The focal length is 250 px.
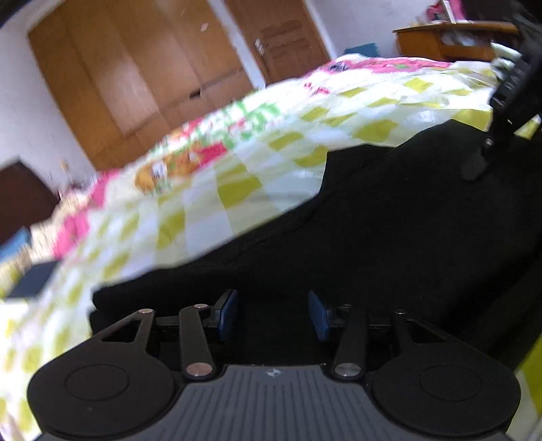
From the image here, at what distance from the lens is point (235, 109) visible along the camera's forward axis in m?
0.944

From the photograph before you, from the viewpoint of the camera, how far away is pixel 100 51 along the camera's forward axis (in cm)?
135.8

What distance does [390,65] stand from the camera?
723 millimetres

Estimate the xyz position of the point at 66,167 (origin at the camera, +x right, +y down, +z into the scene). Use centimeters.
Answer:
(-163.6, -53.2, 143.7)

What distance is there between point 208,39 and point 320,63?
1.435 metres

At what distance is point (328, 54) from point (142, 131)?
2287 millimetres

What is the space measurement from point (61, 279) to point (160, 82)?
196.9 cm

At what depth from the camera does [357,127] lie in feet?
1.196

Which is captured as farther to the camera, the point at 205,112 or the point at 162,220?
the point at 205,112

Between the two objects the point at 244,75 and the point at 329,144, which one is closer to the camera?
the point at 329,144

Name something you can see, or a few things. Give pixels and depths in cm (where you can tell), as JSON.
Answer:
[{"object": "wooden desk", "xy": [454, 40]}, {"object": "yellow-and-white checked bedspread", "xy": [236, 189], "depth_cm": 32.5}]

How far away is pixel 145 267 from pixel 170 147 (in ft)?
2.625

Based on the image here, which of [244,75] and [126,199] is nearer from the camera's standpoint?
[126,199]

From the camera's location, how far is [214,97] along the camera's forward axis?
6.363ft

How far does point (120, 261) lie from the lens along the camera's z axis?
0.331 metres

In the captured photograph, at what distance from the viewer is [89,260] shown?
1.322 feet

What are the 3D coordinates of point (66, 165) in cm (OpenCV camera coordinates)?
(-164.1, -55.0, 143.8)

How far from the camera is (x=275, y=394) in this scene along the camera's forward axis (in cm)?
5.1
